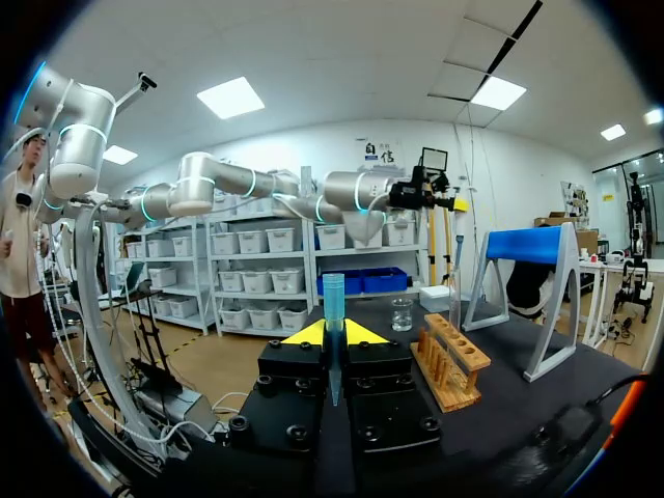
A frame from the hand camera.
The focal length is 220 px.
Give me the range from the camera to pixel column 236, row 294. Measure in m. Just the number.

2.155

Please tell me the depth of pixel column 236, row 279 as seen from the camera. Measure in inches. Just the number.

87.0

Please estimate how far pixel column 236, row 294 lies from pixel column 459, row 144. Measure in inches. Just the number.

133.5

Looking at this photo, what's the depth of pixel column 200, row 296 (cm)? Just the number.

219.6

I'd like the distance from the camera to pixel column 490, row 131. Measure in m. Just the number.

2.426

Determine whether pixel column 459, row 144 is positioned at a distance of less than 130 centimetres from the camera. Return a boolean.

false

